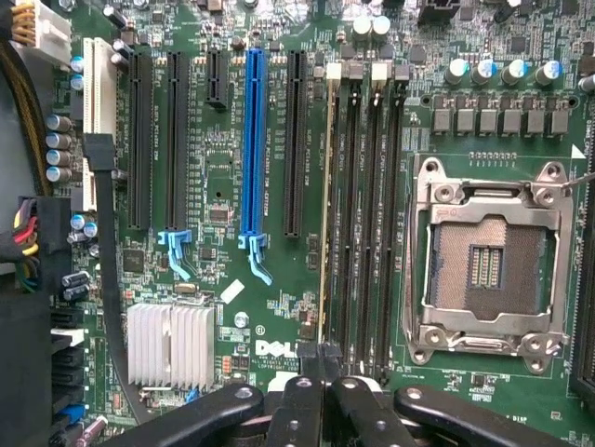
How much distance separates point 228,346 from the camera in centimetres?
19.7

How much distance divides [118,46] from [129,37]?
13 mm

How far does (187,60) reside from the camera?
0.607 feet

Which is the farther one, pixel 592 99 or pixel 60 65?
pixel 60 65

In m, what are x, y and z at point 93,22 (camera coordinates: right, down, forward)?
(-0.109, -0.110, 0.194)

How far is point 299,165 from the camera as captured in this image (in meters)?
0.182

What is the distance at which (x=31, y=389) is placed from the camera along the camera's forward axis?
0.563 ft

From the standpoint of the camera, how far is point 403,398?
0.091 m

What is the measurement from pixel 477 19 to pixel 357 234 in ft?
0.385

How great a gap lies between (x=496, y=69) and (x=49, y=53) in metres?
0.220

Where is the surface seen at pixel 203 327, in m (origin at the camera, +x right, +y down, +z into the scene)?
(-0.048, 0.051, 0.188)

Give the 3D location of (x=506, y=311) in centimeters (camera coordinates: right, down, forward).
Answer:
(10.2, 4.0, 17.6)

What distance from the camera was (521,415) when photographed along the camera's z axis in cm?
18.2

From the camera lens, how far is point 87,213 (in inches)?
7.82

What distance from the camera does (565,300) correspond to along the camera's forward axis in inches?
6.90

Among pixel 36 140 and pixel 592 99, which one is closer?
pixel 592 99

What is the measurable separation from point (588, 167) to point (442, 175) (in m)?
0.068

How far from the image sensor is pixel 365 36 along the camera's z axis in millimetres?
176

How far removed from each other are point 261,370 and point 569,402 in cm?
15.5

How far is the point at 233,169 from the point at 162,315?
8.4 centimetres
